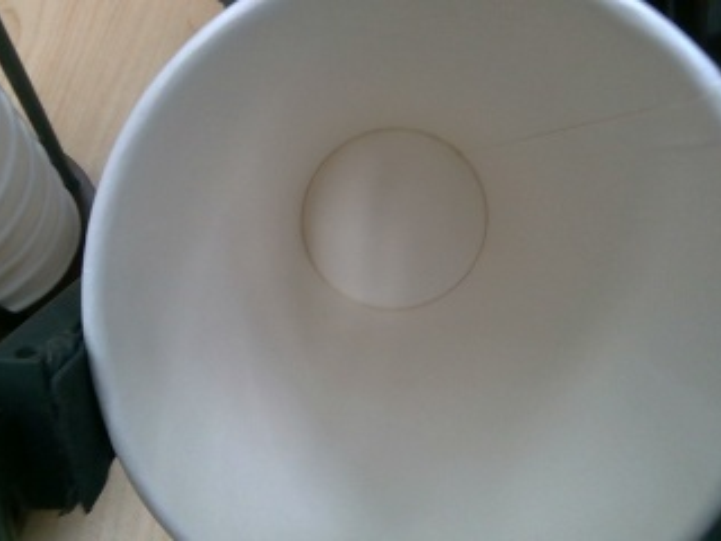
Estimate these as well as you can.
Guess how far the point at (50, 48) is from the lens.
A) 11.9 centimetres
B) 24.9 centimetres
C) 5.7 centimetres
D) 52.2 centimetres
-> B) 24.9 centimetres
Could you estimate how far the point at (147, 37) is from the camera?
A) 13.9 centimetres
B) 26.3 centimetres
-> B) 26.3 centimetres
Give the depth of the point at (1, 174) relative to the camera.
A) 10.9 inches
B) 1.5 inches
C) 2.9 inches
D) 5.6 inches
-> D) 5.6 inches
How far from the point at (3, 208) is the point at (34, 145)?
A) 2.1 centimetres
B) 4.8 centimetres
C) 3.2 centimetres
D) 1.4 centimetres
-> C) 3.2 centimetres
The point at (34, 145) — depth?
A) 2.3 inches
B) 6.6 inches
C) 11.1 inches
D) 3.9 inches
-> B) 6.6 inches
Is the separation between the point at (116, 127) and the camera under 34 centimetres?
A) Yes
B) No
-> A) Yes
